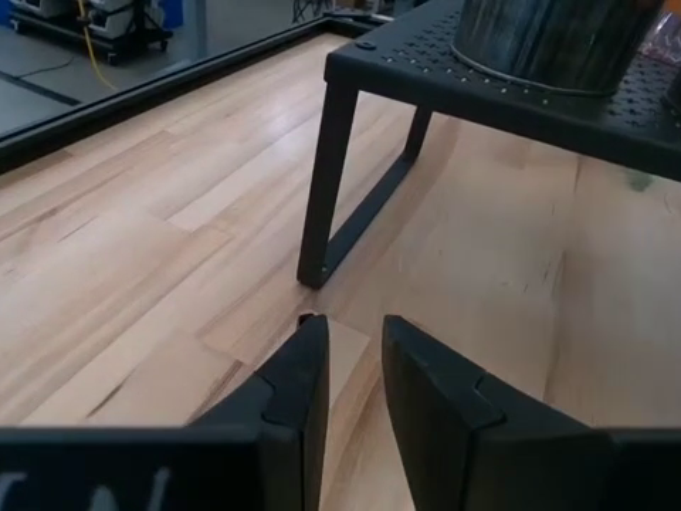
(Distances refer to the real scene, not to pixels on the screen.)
point-to-point distance point column 402, row 331–point column 328, row 145 = 14.2 cm
viewer distance to point column 423, row 392 = 7.7 cm
lens-to-point column 402, row 331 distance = 9.6 cm
nearer to lens (point column 328, row 145 / point column 623, row 303) = Point column 328, row 145
distance from point column 517, row 163 to point column 623, row 303 = 18.0 cm
point column 517, row 163 z distance from camera = 44.6 cm
lens-to-point column 328, row 67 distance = 19.5 cm
distance from point column 328, row 67 to point column 423, row 392 = 15.7 cm
